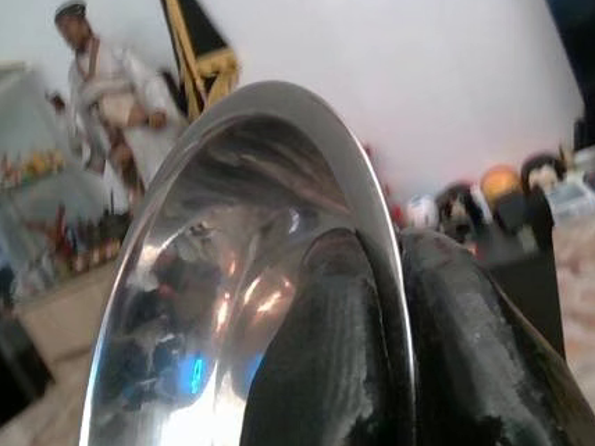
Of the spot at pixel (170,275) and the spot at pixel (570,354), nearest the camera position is the spot at pixel (170,275).
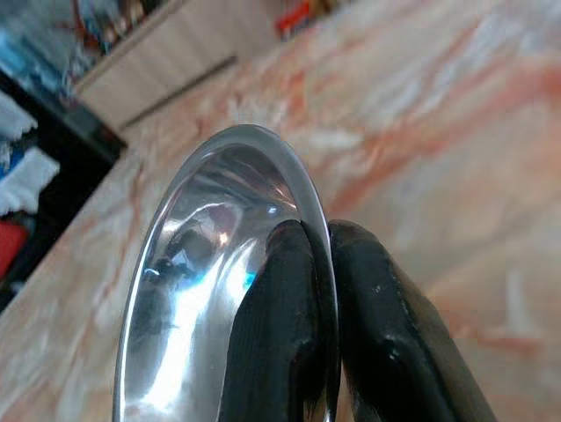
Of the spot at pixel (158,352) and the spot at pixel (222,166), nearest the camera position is the spot at pixel (222,166).
